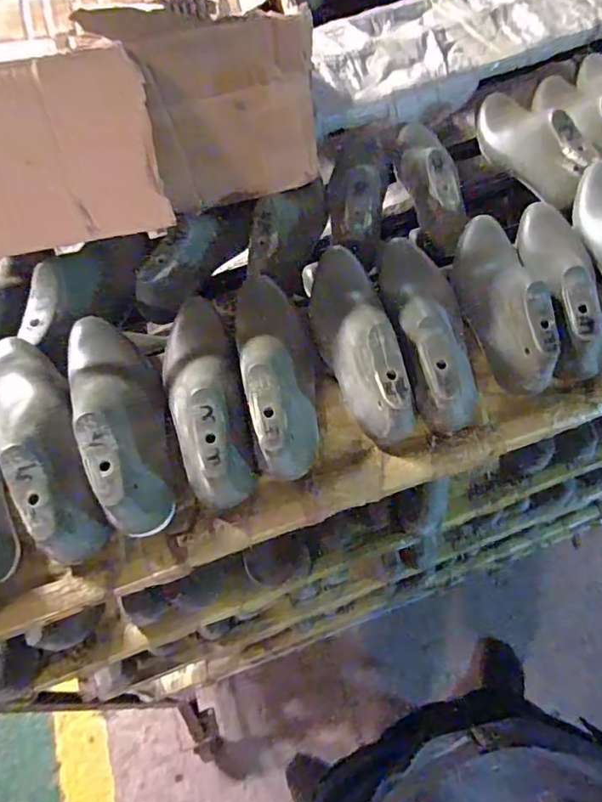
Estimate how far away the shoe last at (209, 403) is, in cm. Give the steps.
Edges: (187, 299), (225, 511)
Actual size ≈ 20.0 cm
Size in the image = sqrt((225 - 187)^2 + (511 - 299)^2) = 215 px
Focal length ≈ 520 px
Distance = focal length * actual size / size in the image = 520 * 20.0 / 215 = 48.4 cm
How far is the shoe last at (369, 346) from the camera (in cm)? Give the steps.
Edges: (321, 255), (408, 440)
Actual size ≈ 20.4 cm
Size in the image = sqrt((408 - 321)^2 + (440 - 255)^2) = 204 px
Distance = focal length * actual size / size in the image = 520 * 20.4 / 204 = 52.0 cm
